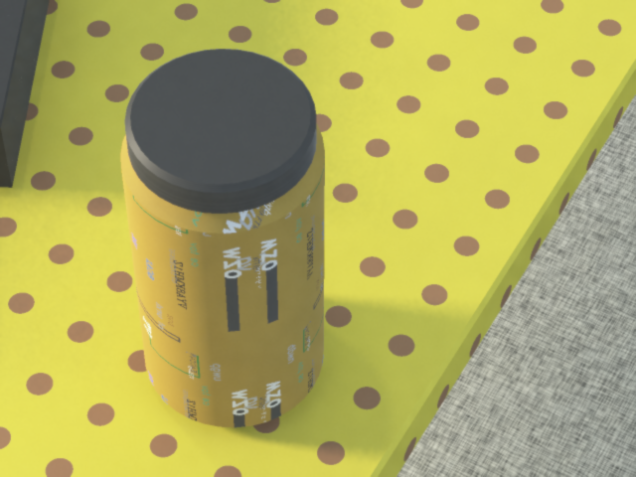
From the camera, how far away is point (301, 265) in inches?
27.05

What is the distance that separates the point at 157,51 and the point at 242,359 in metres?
0.214

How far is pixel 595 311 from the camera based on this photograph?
169.2 cm

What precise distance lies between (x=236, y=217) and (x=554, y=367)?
3.402 feet

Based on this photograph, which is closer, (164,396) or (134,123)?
(134,123)

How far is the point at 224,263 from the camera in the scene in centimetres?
66.5

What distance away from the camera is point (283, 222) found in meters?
0.659

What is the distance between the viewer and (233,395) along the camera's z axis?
72.9 centimetres

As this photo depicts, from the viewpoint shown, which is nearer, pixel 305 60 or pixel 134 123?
pixel 134 123

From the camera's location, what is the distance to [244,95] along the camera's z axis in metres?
0.663

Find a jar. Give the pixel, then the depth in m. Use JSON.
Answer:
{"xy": [227, 235], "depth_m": 0.653}

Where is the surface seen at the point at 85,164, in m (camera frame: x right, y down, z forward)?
(-0.099, -0.032, 0.836)

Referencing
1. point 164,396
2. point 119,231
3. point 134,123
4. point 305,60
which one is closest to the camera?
point 134,123

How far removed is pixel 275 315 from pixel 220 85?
0.287ft

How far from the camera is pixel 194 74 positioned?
669mm

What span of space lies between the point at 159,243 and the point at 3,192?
178mm

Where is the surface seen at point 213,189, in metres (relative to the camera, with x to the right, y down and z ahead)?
(-0.034, -0.016, 0.639)

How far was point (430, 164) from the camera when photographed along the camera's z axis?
83.6 cm
